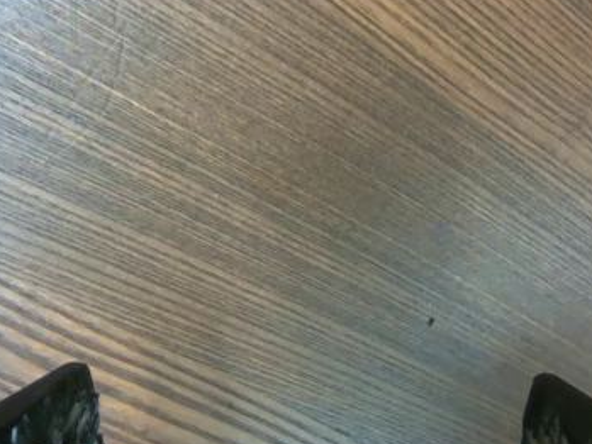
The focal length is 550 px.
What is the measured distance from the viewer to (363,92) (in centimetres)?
17.2

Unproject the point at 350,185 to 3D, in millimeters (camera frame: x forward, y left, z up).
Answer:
(179, -18, 12)

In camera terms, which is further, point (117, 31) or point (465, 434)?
point (465, 434)

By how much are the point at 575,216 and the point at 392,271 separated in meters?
0.07

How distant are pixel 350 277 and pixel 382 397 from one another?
0.164 feet

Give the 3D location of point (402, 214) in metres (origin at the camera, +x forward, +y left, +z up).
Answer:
(0.185, -0.036, 0.003)

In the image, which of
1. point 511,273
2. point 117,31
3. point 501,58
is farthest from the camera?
point 511,273

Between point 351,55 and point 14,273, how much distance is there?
0.395 ft

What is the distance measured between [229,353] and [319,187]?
0.06 metres

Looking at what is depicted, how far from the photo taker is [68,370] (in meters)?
0.09

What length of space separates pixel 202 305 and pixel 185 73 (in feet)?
0.24

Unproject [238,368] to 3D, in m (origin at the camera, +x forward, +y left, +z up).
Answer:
(0.188, 0.019, -0.049)

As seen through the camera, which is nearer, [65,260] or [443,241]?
[65,260]

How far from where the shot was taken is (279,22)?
16.1 cm

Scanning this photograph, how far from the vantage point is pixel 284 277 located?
0.18 m

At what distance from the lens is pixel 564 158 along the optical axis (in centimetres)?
19.2

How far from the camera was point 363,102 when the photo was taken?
17.2cm

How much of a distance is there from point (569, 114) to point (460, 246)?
0.06 m

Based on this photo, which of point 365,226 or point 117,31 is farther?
point 365,226

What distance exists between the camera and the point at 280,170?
0.17 meters

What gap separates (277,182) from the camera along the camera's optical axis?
174 millimetres

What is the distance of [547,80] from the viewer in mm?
183

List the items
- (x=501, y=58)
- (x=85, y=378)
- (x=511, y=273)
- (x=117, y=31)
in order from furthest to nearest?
1. (x=511, y=273)
2. (x=501, y=58)
3. (x=117, y=31)
4. (x=85, y=378)
